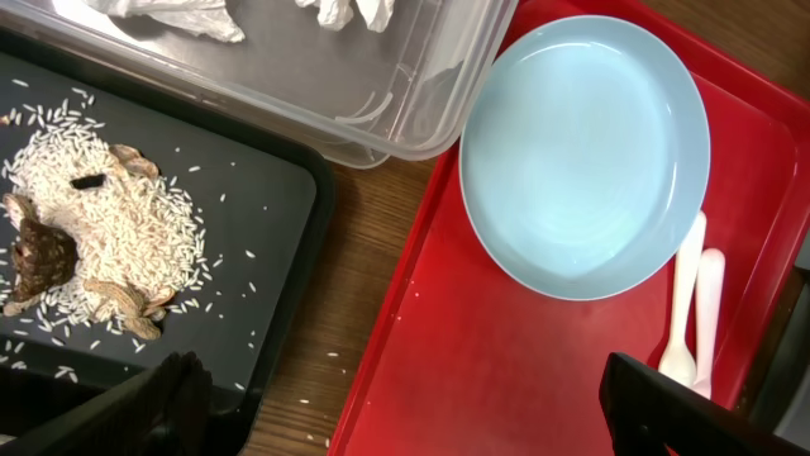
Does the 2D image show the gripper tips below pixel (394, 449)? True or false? false
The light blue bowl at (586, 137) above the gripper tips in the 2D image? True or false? true
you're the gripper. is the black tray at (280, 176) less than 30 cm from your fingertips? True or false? true
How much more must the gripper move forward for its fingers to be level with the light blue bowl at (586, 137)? 21.4 cm
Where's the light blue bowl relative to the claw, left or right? right
